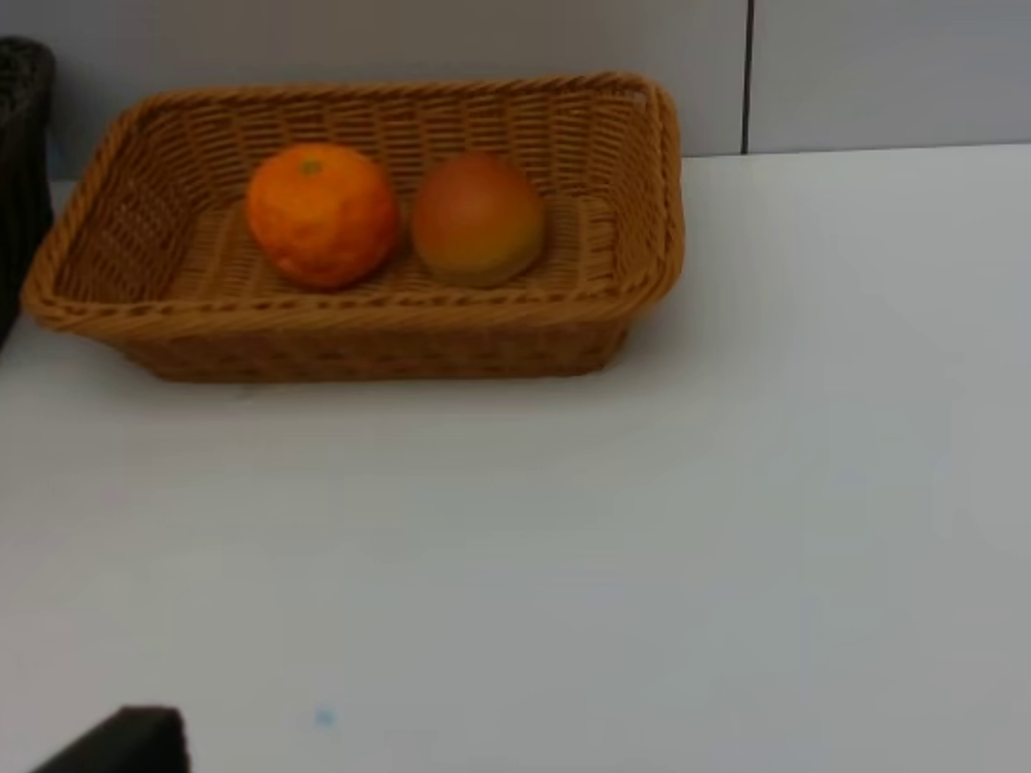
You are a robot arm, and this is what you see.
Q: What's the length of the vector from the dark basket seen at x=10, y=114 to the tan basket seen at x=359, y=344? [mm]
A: 212
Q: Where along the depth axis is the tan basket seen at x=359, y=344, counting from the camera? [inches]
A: 20.9
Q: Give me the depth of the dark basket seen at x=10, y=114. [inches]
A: 22.1
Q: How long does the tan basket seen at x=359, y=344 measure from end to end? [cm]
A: 30.0
